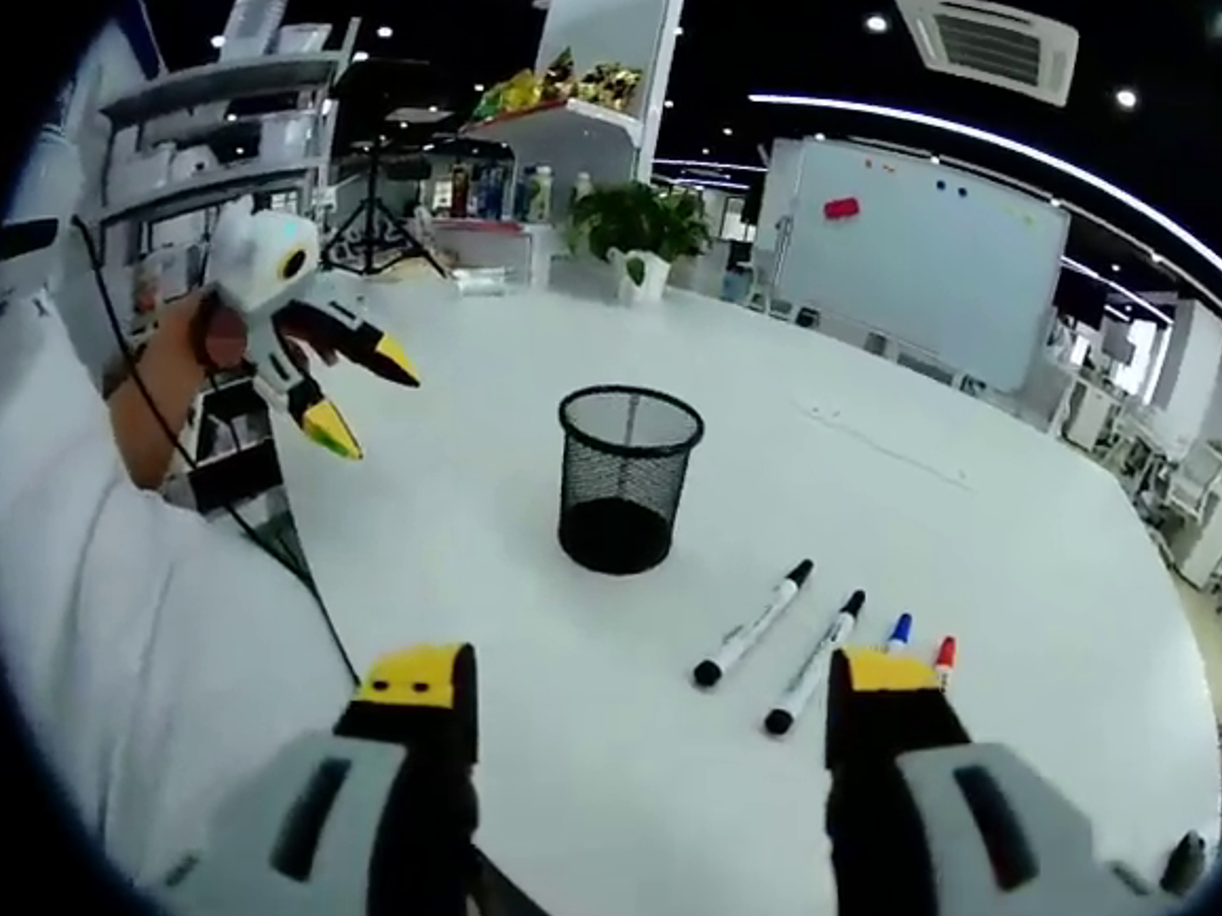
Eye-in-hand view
Q: Switching sharp focus from the potted plant to the red marker @ column 946, row 644, should the focus distance move nearer or farther? Format: JSON
A: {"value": "nearer"}
Q: Suppose both were swapped for identical balls at the same spots. Which ball would appear tinier, the potted plant or the blue marker @ column 900, row 634? Format: JSON
A: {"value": "the potted plant"}
Q: If the potted plant is nudged a bit to the left in the camera view, does the horizontal gap between it and the red marker @ column 946, row 644 shrink? Format: JSON
A: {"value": "no"}
Q: In the horizontal range covered by the blue marker @ column 900, row 634 and the potted plant, is the blue marker @ column 900, row 634 at the left or right end? Format: JSON
A: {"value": "right"}
Q: Which way should a virtual pan shift the view, right or left, so that the red marker @ column 946, row 644 drifts toward the centre? Format: JSON
A: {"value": "right"}
